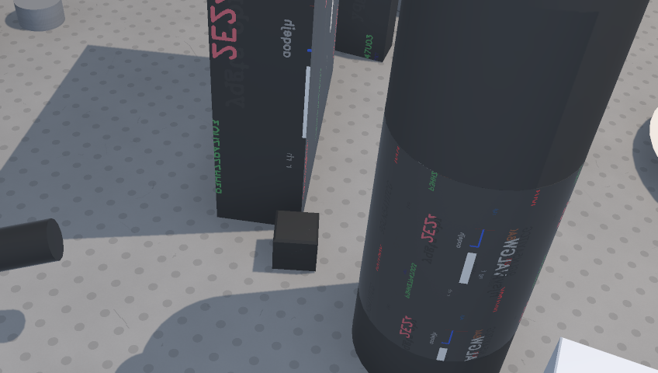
Assess if the cylinder near (39, 14) is at a larger distance from the camera than the cube near (296, 241).

Yes.

Find the distance between the cylinder near (39, 14) and the cube near (296, 241). Give it in millimetres. Leave out the unit.

342

Camera distance of the spot at pixel (147, 293) (millimetres)? Leave out the unit.

427

Say how much deeper the spot at pixel (256, 129) sits than the spot at pixel (568, 185). Give it in millimetres. Leave out the unit.

127

Tell me the distance from the camera to the spot at pixel (262, 139). Give it in millimetres. Leave out the unit.

428

